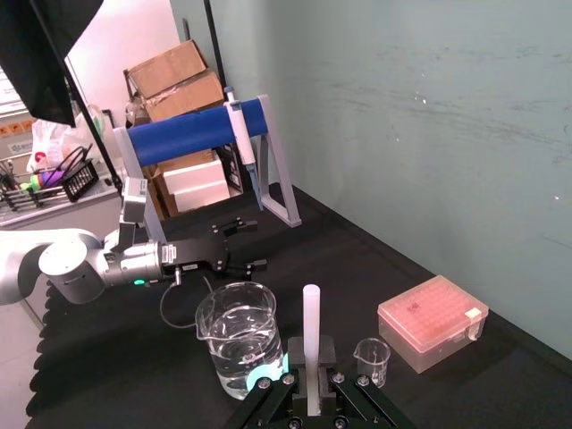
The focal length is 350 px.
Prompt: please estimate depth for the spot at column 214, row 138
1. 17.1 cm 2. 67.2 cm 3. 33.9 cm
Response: 2. 67.2 cm

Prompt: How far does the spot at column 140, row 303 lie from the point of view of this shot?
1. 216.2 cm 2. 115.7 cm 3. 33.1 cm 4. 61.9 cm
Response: 4. 61.9 cm

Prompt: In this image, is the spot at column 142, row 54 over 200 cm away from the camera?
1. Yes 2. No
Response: 1. Yes

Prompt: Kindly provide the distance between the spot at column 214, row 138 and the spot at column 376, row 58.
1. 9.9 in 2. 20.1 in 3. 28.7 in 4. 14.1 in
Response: 2. 20.1 in

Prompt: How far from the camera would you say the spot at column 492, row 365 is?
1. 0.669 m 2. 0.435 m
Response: 2. 0.435 m

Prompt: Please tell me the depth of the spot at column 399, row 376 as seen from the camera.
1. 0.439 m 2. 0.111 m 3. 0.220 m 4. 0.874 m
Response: 1. 0.439 m

